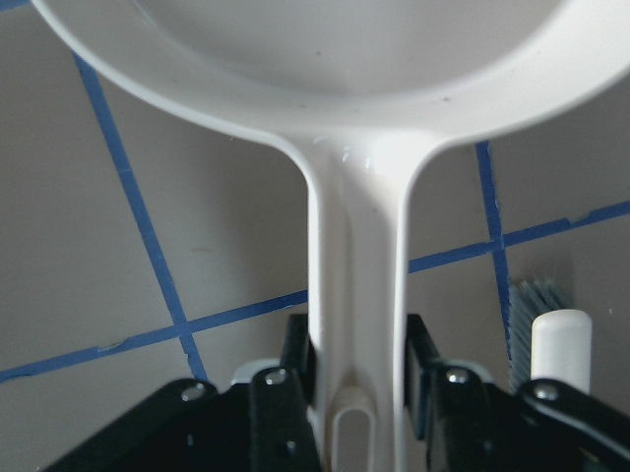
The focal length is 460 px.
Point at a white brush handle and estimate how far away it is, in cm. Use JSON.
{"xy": [561, 331], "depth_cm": 28.5}
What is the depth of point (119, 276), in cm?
30.8
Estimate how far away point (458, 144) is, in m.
0.153
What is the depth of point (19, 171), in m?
0.289
